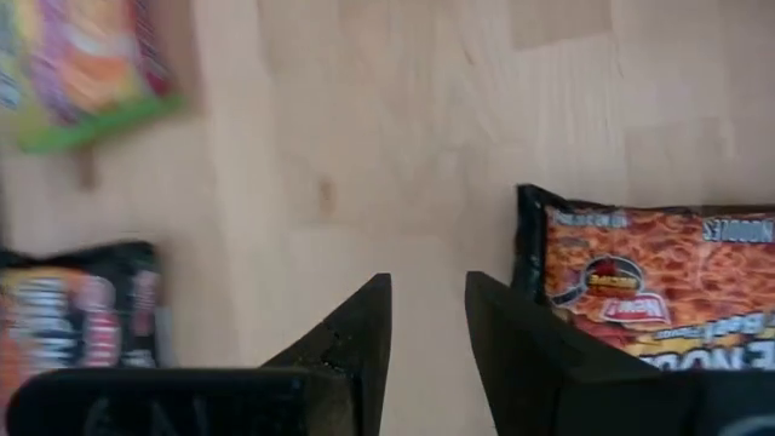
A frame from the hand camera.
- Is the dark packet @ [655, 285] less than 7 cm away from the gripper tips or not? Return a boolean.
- False
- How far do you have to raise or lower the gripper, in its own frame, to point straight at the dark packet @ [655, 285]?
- Down 2.7 cm
